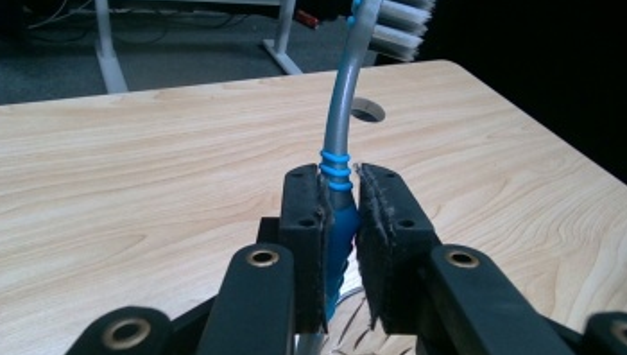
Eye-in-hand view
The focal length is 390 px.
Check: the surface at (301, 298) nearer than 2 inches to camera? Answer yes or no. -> no
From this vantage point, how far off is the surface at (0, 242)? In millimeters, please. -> 238 millimeters
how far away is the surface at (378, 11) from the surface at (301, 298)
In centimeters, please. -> 6.7 centimeters
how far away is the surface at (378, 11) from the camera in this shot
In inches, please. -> 3.6 inches
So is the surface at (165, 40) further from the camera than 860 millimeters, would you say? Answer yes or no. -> yes
